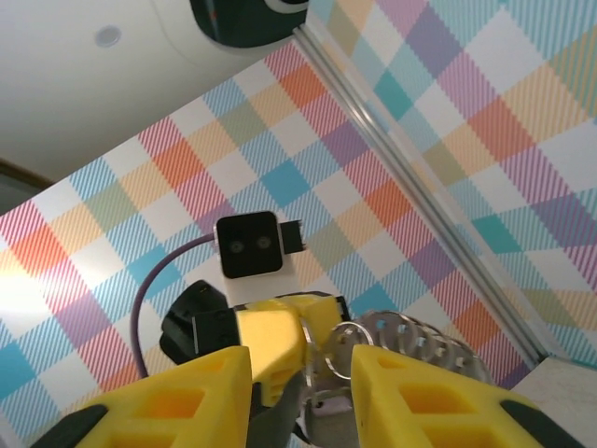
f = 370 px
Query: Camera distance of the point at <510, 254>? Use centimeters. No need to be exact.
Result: The depth is 73 centimeters.
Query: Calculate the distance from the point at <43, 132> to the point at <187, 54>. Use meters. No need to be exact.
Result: It's about 0.97 meters.
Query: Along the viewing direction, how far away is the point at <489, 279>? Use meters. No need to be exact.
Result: Around 0.84 meters.
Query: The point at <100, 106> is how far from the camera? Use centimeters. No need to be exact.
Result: Roughly 222 centimeters from the viewpoint.
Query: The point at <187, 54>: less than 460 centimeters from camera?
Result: Yes
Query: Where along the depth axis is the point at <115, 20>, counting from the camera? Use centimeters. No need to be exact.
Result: About 179 centimeters from the camera.
